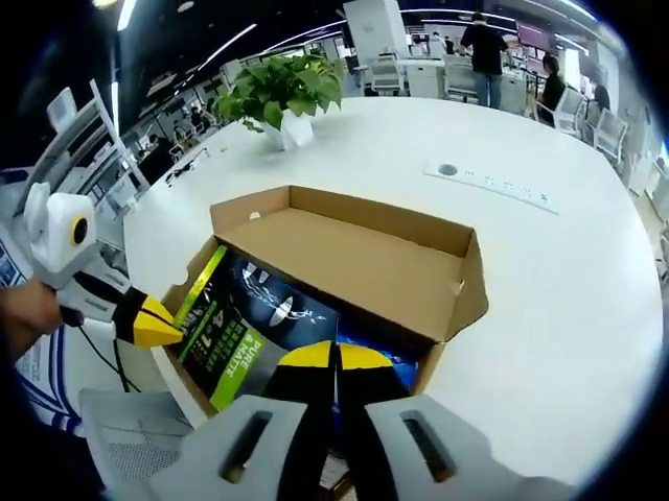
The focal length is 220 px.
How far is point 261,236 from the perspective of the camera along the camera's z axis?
0.268 metres

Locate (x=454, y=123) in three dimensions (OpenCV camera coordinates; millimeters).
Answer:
(358, -371, 516)

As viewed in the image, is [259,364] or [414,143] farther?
[414,143]

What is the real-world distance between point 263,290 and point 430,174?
365 millimetres

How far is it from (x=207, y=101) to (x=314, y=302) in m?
7.450

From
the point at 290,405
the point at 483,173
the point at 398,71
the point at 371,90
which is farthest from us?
the point at 371,90

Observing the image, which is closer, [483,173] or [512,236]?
[512,236]

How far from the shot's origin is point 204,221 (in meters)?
0.486

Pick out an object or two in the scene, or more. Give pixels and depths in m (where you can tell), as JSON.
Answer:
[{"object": "round cable port", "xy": [448, 168]}, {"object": "potted plant", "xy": [278, 89], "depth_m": 0.442}, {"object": "open cardboard shoe box", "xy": [461, 293], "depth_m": 0.165}]

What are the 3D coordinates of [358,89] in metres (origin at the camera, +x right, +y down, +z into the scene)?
(0.457, -3.162, 3.577)

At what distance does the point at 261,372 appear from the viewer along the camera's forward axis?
0.125 meters

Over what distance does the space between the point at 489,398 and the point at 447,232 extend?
0.200 meters

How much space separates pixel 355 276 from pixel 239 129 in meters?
1.325

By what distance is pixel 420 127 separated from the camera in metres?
0.529

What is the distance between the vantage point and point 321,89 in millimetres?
463

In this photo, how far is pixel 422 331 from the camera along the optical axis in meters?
0.135

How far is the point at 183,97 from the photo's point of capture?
4.205 metres

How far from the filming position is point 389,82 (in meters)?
2.387
